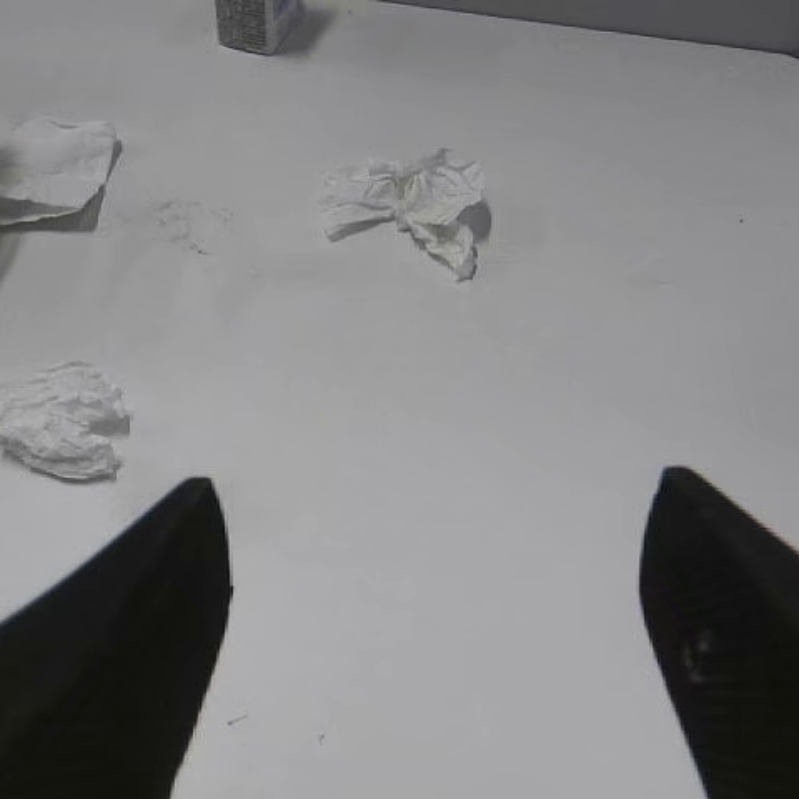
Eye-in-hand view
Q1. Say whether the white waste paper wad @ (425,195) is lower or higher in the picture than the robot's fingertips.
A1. higher

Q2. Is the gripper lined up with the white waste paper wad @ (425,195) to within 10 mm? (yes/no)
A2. no

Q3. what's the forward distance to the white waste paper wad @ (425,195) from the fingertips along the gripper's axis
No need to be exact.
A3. 372 mm

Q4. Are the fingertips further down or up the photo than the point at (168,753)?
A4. up

